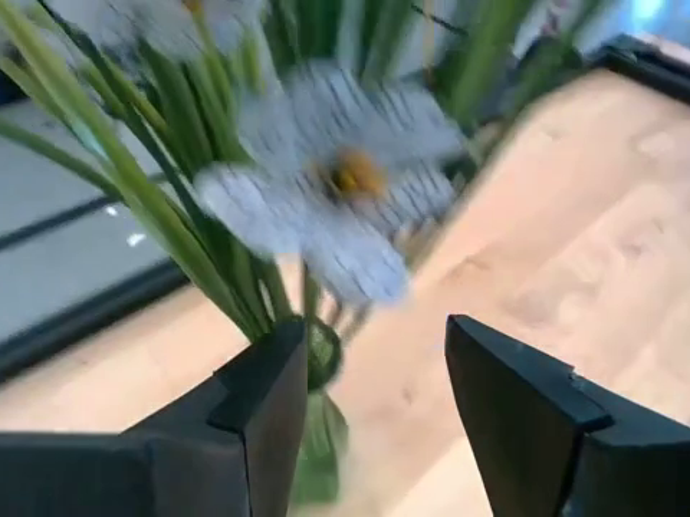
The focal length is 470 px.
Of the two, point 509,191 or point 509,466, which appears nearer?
point 509,466

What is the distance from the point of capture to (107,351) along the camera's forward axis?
0.312 m

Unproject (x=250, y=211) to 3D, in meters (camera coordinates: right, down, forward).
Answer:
(-0.015, -0.007, 0.074)

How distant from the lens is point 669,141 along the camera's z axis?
21.71 inches

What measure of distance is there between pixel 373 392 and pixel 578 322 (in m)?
0.176

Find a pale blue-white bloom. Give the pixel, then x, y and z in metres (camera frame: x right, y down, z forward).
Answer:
[331, 181], at (-0.002, -0.012, 0.075)

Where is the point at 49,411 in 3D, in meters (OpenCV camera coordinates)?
(-0.184, 0.095, 0.281)

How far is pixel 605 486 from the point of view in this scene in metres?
0.054

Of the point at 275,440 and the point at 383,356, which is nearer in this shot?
the point at 275,440

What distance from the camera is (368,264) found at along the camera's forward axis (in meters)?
0.073

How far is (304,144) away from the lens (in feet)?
0.242

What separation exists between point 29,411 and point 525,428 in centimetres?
31.3

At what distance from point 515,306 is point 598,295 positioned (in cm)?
7.6

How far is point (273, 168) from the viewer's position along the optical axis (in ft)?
0.243

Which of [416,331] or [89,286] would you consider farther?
[89,286]

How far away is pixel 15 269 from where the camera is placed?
1409mm

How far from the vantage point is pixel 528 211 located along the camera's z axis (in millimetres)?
447

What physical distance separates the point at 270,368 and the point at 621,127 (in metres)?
0.623
